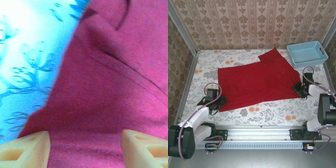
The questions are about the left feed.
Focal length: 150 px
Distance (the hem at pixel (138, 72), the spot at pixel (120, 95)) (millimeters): 22
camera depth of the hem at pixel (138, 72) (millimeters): 105
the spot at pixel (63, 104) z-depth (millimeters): 91
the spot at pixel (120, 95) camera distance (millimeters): 101
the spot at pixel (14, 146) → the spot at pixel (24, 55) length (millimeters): 48
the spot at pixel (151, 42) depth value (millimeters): 102
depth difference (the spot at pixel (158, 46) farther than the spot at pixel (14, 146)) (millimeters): 33
